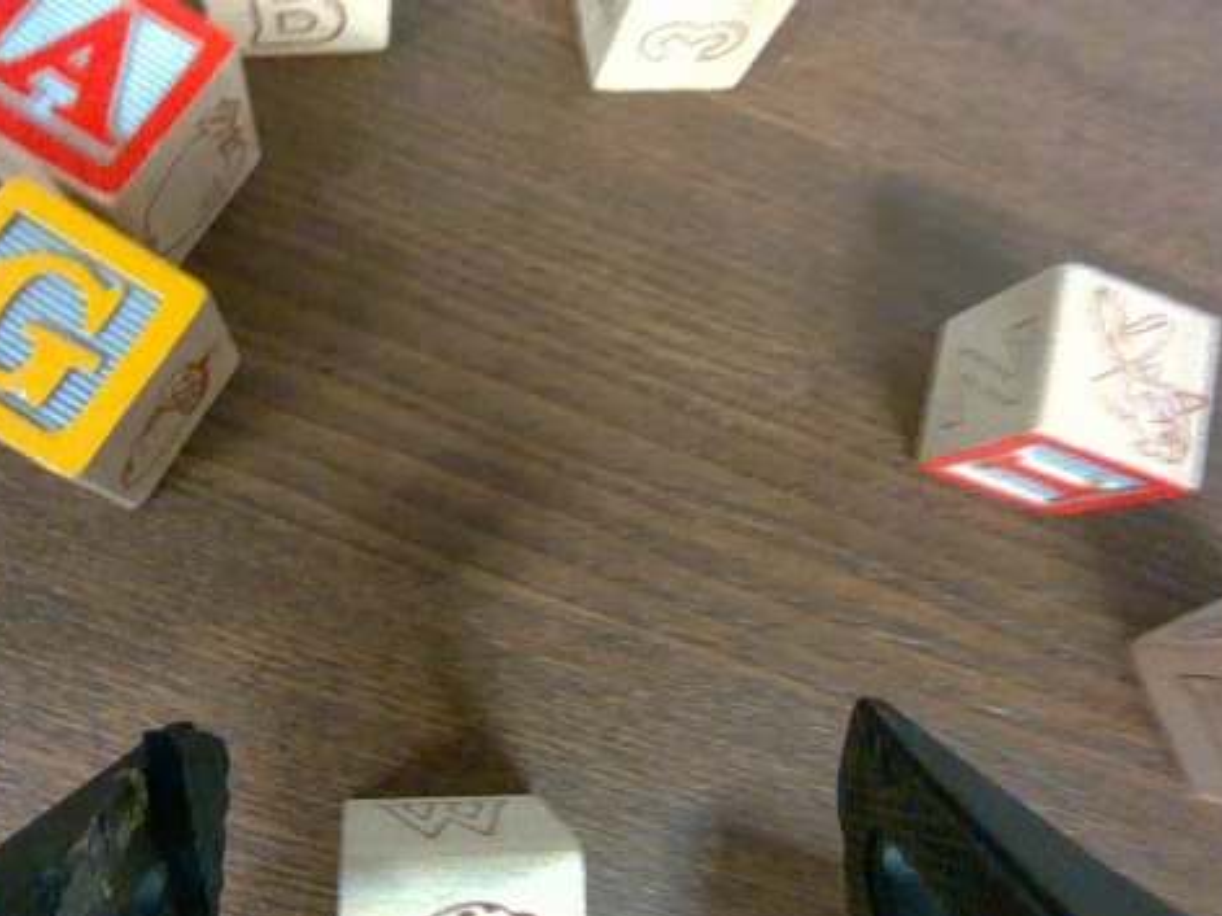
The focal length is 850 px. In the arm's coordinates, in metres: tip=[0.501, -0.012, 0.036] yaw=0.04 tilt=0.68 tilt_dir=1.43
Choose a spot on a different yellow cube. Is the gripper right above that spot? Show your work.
Different yellow cube: pixel (55, 336)
Spot straight below the gripper: (456, 730)
Offset right in the image ≈ -0.057 m
Offset up in the image ≈ 0.052 m
Image right, in the arm's axes = (cos(yaw), sin(yaw)) = (cos(0.04), sin(0.04)) = (0.999, 0.040)
Image up, in the arm's axes = (-sin(yaw), cos(yaw)) = (-0.040, 0.999)
Move = offset right × image right + offset up × image up = -0.057 × (0.999, 0.040) + 0.052 × (-0.040, 0.999) = (-0.059, 0.050) m
Goal = tip + move = (0.501, -0.012) + (-0.059, 0.050) = (0.442, 0.038) m
Length of the move = √((-0.059)² + 0.050²) = 0.077 m
Lined up (within 0.02 m)? 0.077 ≥ 0.02, so no
